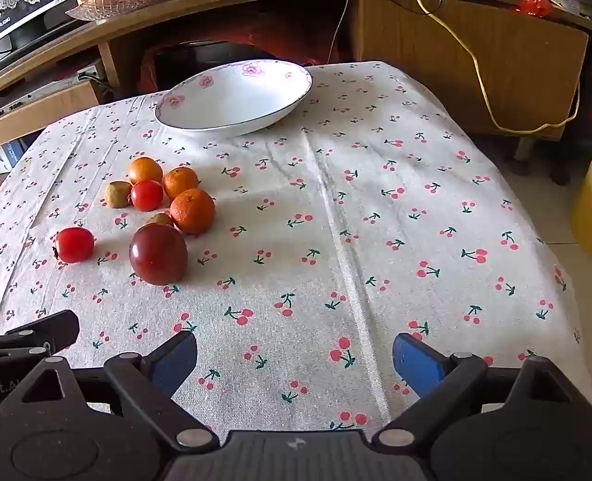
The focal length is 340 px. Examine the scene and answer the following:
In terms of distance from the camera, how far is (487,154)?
704mm

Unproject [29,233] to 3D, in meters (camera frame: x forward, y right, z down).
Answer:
(0.281, -0.277, -0.011)

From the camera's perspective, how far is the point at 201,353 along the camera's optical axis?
19.4 centimetres

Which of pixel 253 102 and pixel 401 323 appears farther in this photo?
pixel 253 102

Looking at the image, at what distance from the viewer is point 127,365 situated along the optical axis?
78mm

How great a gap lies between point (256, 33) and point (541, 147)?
0.669m

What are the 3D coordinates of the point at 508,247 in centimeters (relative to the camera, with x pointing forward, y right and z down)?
(20.7, 14.8, 0.4)

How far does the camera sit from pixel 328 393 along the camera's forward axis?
0.171 m

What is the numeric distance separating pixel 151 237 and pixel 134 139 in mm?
231

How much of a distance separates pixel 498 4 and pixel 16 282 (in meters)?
0.739

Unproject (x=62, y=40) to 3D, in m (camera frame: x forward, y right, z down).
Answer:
(0.412, -0.398, -0.346)

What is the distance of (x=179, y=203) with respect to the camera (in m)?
0.253

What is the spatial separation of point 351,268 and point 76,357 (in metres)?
0.201

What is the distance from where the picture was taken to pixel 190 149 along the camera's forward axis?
34.9 cm

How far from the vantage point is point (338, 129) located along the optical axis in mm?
347

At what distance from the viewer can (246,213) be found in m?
0.274

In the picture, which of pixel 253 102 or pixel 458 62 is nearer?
pixel 253 102

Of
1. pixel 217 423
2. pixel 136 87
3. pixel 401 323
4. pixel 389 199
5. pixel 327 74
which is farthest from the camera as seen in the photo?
pixel 136 87

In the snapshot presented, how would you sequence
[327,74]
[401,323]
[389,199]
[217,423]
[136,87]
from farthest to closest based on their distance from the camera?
[136,87], [327,74], [389,199], [401,323], [217,423]

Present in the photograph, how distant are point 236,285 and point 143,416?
0.560 ft

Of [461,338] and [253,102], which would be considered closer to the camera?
[461,338]

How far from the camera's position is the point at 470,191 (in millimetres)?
255

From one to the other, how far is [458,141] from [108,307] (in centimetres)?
34.7
